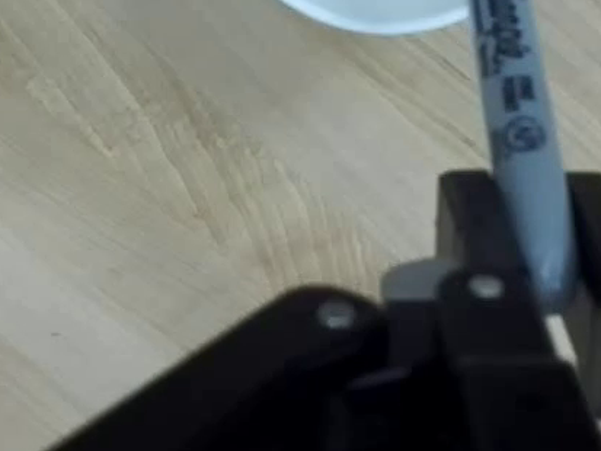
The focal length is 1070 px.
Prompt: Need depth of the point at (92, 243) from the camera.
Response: around 402 millimeters

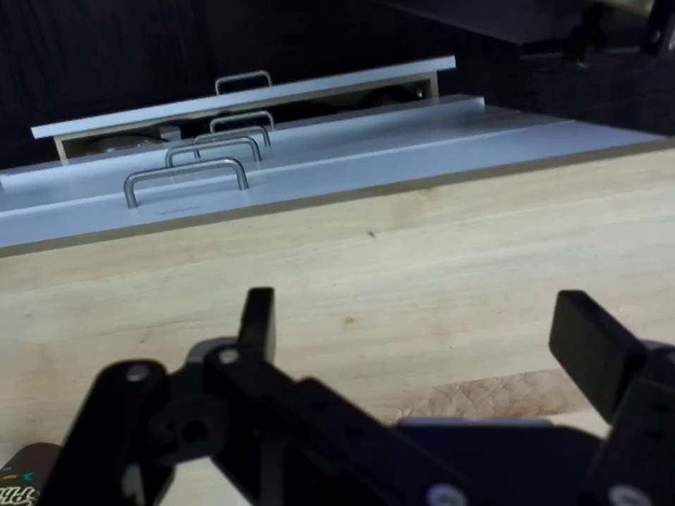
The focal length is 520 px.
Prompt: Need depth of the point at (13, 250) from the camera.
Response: around 351 millimeters

